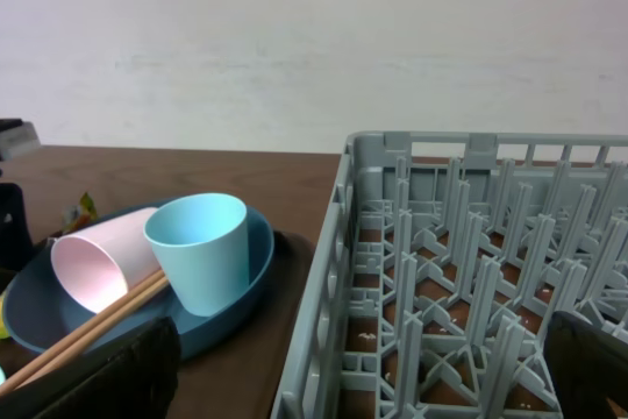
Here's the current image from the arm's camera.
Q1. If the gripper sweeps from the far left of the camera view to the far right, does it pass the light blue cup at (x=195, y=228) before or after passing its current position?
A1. before

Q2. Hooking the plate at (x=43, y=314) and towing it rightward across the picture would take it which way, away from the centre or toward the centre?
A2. toward the centre

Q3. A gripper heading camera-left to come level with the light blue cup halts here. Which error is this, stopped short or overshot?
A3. stopped short

